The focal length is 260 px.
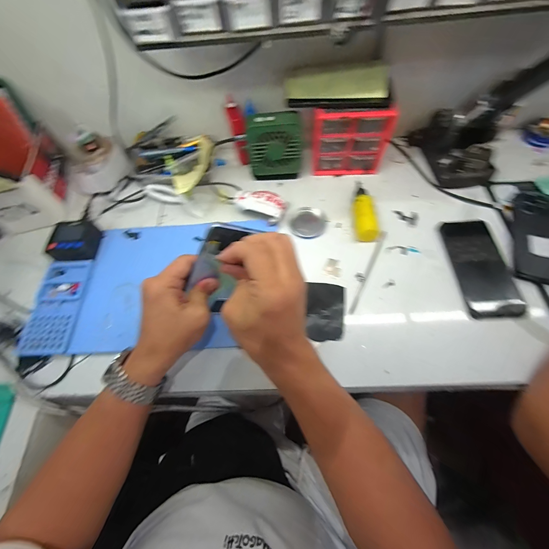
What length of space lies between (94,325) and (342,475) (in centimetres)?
38.7

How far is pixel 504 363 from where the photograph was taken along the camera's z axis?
0.348m

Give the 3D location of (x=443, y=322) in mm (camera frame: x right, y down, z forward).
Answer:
(238, 68, 373)

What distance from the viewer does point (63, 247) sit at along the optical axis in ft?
1.427

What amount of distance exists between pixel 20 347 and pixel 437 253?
65.2 cm

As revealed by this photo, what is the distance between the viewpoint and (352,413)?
0.267m

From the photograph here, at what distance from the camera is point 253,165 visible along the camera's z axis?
1.649 ft

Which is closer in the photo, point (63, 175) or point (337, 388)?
point (337, 388)

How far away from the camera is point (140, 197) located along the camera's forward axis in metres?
0.513

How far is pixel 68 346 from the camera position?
386mm

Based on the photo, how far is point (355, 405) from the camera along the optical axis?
0.274 metres

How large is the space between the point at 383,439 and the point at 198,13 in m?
0.510

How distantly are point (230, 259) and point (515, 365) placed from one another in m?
0.393

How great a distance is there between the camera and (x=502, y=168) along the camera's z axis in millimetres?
525

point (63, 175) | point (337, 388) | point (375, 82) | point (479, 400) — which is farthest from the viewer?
point (479, 400)

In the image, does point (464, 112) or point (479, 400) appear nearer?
point (464, 112)

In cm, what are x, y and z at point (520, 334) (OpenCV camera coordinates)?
(33.5, 8.1, 36.2)

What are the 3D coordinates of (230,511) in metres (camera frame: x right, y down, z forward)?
(-0.054, 0.289, 0.323)

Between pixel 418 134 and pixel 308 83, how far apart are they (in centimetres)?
24.3

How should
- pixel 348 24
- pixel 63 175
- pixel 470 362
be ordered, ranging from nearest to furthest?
pixel 348 24 → pixel 470 362 → pixel 63 175

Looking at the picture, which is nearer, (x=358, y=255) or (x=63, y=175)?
(x=358, y=255)

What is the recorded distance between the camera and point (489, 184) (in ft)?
1.607

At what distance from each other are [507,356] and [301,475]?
350 mm
